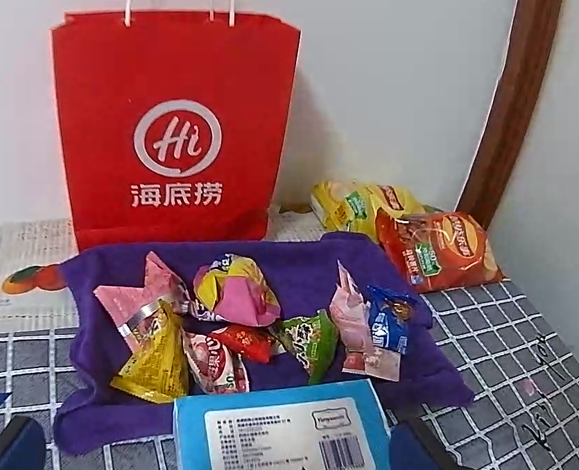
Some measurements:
What is the direct line distance between the surface at 10,44 and the surface at 496,222 in mm? Answer: That's roughly 842 millimeters.
Determine the additional camera distance of the surface at 168,216 over the surface at 274,47. (Unit: mm) Answer: by 73 millimeters
Is the distance from the camera to the surface at 10,44 greater than the distance to the surface at 496,222? Return a boolean. Answer: False
What's the camera depth reading for the surface at 162,441 in mm? Answer: The depth is 300 millimeters.
which one is more distant the surface at 204,26 or the surface at 550,398 Answer: The surface at 550,398 is the more distant one.
